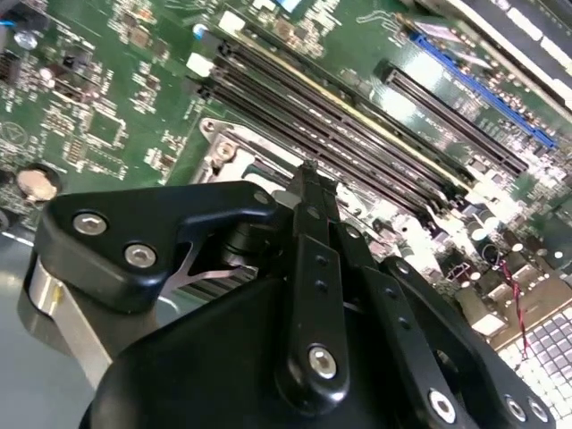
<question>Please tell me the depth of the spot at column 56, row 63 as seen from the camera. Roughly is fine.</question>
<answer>It's about 16cm away.</answer>
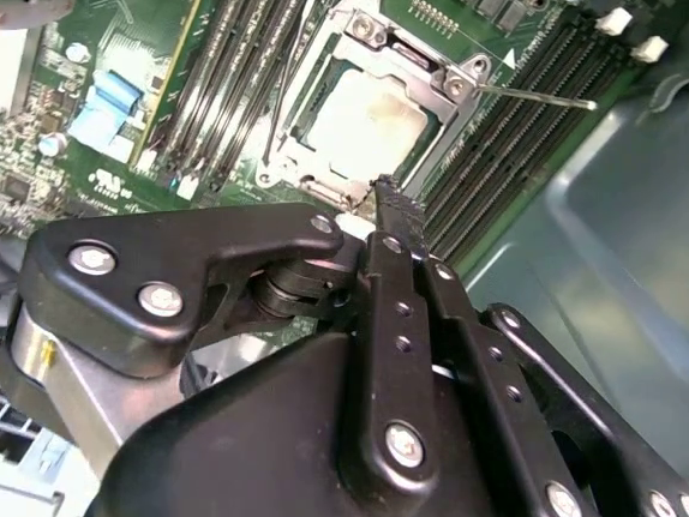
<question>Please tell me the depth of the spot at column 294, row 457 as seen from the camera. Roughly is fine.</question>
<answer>It's about 6cm away.</answer>
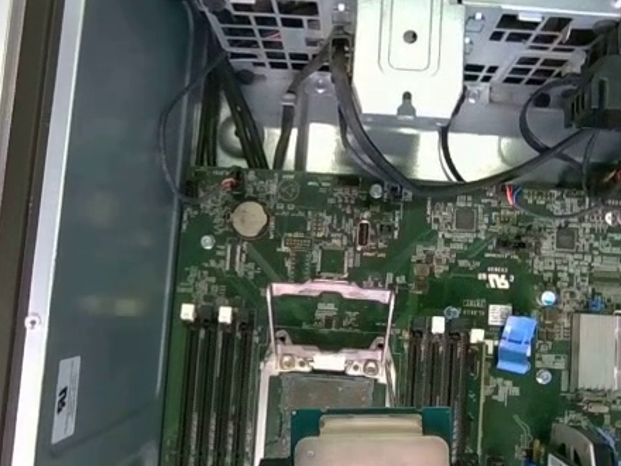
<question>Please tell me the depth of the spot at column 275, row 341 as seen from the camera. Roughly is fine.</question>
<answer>It's about 31cm away.</answer>
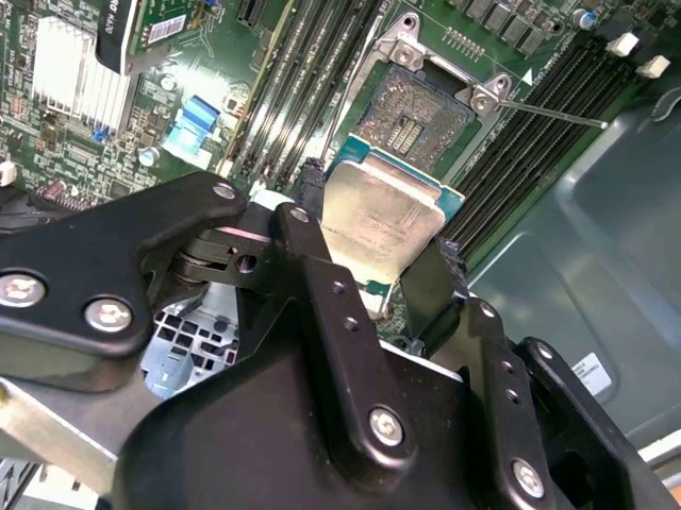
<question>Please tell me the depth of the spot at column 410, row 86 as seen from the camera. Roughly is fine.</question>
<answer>It's about 21cm away.</answer>
